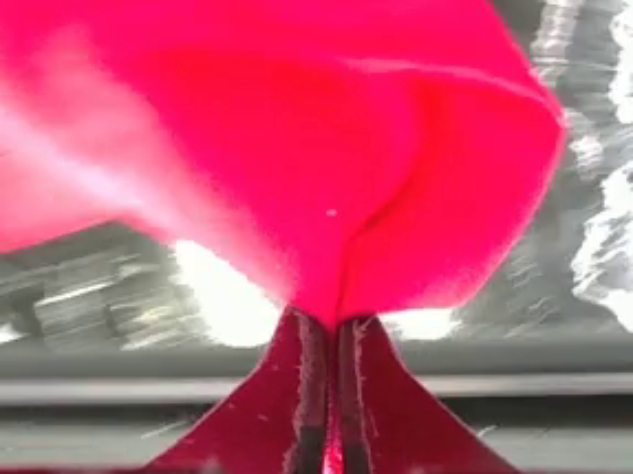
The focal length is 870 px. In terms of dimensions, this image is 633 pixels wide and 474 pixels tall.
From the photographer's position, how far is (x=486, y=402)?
0.251 meters

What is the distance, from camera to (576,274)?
0.673 feet

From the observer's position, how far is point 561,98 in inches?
6.82

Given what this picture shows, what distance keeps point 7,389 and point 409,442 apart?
0.248 meters

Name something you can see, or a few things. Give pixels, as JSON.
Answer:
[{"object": "fabric", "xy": [294, 69]}]

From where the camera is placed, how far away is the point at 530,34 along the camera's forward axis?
16.5 centimetres

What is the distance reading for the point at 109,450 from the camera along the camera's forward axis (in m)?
0.309

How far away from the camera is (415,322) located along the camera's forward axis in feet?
0.760

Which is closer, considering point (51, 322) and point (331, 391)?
point (331, 391)

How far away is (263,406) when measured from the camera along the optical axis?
0.322 feet

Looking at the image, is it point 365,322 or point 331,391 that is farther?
point 365,322

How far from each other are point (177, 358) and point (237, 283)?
4.5 centimetres

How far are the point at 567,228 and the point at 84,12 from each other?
0.374ft

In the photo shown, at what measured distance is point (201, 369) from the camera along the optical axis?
0.883 ft

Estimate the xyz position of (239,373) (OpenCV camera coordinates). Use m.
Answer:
(-0.024, 0.042, 0.268)

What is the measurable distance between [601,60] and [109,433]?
0.696 ft

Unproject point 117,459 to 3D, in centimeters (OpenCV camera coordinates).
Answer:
(-7.0, 7.9, 31.2)
